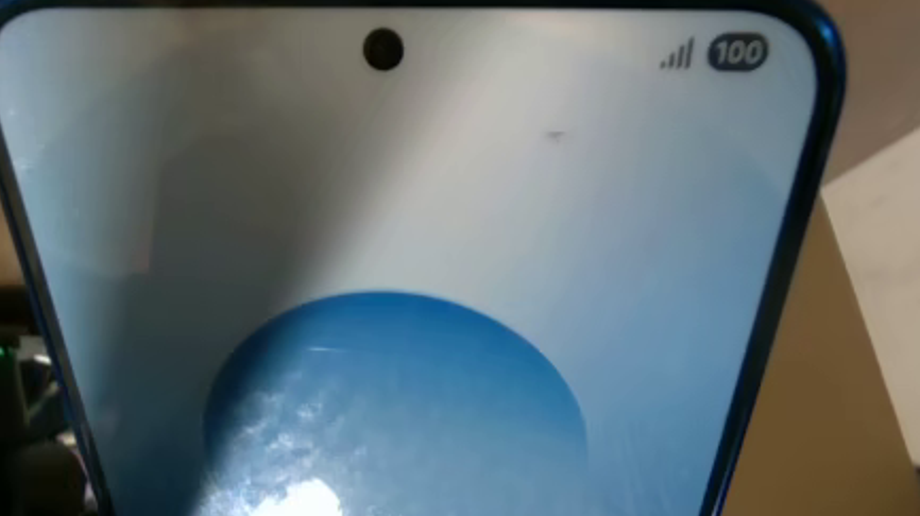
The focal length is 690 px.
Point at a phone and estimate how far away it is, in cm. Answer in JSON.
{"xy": [406, 207], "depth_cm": 6.6}
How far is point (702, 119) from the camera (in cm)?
6.1
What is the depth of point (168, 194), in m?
0.07
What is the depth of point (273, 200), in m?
0.07
